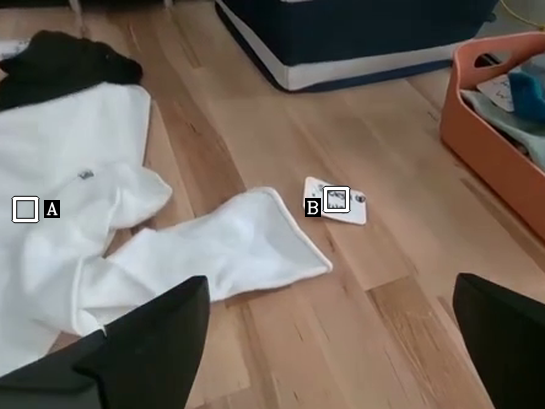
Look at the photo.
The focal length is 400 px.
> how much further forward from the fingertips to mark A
About 15.6 cm.
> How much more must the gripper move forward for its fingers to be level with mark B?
That'd be 20.1 cm.
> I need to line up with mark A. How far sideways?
About 19.7 cm to the left, I think.
